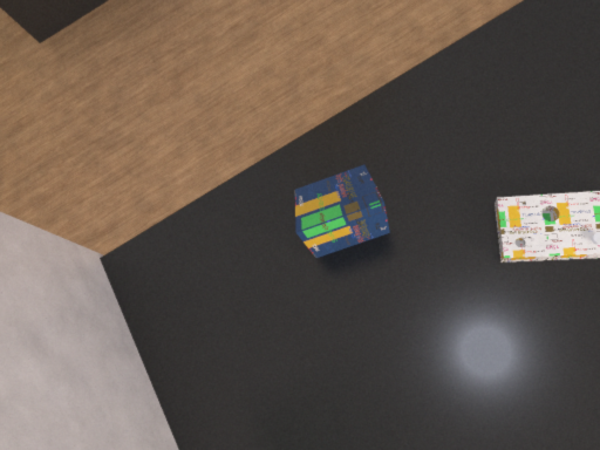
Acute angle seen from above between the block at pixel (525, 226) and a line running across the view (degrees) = 0
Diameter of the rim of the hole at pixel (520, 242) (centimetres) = 1.3
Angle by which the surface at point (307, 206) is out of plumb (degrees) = 40
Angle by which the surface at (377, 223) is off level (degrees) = 90
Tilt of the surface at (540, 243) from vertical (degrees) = 90
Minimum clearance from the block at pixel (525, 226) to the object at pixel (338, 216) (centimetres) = 14.6
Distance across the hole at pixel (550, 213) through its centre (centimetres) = 2.2
